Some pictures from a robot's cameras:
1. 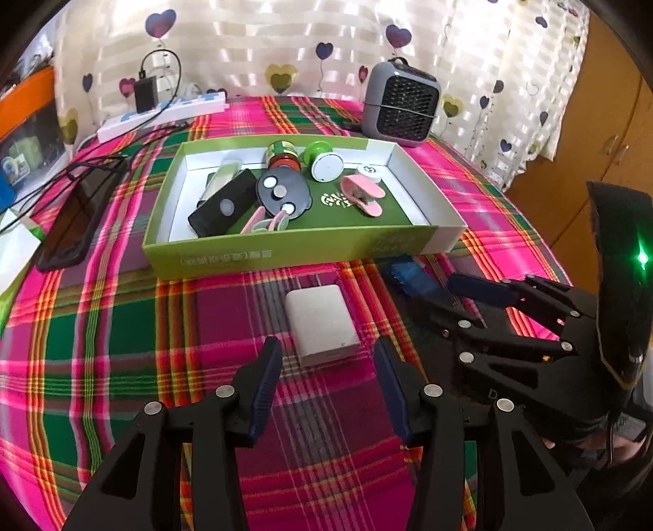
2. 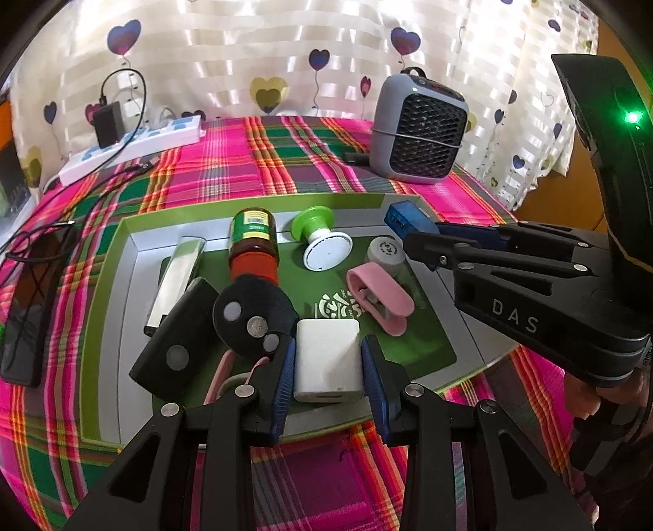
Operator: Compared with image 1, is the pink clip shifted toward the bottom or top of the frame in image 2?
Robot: bottom
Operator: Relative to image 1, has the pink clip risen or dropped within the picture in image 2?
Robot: dropped
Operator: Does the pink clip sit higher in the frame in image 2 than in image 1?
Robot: no
